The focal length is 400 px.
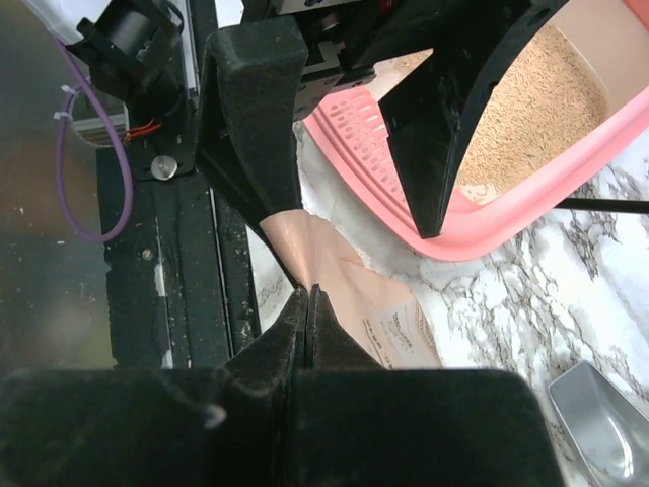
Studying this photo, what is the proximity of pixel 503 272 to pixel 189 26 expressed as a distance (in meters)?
0.485

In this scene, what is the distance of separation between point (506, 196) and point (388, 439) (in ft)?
1.174

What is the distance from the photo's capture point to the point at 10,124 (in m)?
0.463

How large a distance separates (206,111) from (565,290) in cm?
45.0

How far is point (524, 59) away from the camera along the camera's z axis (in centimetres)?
47.8

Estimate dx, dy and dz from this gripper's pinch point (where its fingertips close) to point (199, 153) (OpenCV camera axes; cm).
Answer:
(-4.7, -5.8, 1.6)

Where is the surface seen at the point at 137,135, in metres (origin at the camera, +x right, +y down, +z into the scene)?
(-0.221, -0.128, 0.460)

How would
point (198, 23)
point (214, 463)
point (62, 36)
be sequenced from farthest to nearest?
point (198, 23)
point (62, 36)
point (214, 463)

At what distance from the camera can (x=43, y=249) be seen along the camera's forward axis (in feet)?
1.432

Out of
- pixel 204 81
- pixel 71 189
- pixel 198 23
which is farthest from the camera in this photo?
pixel 198 23

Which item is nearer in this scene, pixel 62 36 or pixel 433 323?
pixel 62 36

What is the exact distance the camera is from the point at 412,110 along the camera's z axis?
18.7 centimetres

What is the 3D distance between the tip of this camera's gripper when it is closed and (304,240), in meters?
0.022

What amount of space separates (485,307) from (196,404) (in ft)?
1.471

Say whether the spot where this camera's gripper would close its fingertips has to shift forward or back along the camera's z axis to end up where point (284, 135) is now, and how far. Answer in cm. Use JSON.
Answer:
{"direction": "back", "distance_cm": 2.4}

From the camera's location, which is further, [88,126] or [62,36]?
[88,126]

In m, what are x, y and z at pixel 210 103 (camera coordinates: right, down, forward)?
(-0.036, -0.043, 0.122)

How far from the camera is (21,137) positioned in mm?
460

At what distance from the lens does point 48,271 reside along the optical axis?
0.432 metres

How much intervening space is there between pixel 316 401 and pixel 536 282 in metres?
0.474

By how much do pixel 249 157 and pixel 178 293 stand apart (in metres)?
0.347

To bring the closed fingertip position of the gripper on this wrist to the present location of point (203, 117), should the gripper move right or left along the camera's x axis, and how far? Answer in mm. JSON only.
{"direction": "left", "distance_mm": 35}

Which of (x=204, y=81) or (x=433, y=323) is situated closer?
(x=204, y=81)

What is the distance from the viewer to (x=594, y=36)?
0.456 m

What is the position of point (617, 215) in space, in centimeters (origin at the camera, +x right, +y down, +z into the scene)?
(33.9, -3.5, 46.0)

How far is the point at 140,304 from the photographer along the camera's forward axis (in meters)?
0.428

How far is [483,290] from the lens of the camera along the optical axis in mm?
441
